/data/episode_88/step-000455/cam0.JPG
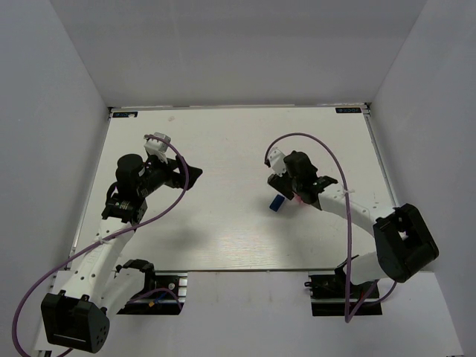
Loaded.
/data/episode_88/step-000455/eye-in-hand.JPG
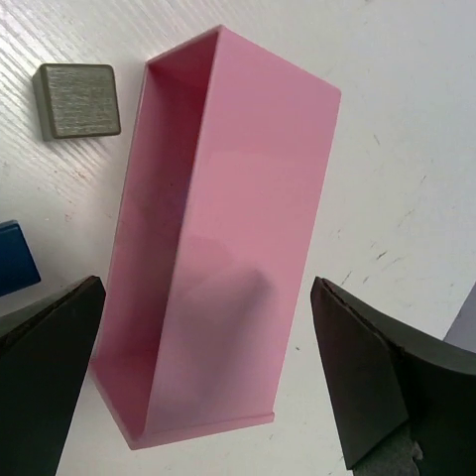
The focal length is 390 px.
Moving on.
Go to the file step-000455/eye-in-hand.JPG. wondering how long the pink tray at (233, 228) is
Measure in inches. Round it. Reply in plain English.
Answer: 6 inches, roughly.
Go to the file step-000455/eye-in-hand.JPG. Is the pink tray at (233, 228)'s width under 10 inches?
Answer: yes
